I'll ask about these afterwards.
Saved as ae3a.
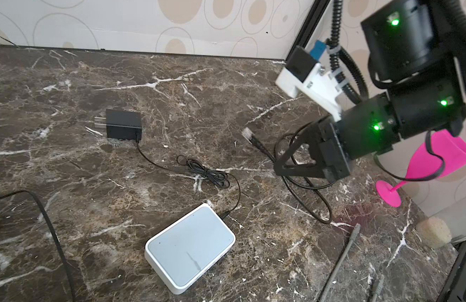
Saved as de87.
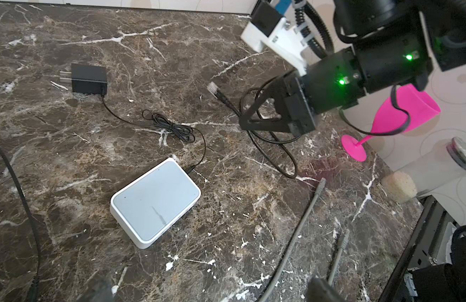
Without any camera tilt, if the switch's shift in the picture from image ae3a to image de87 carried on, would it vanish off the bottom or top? top
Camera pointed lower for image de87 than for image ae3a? yes
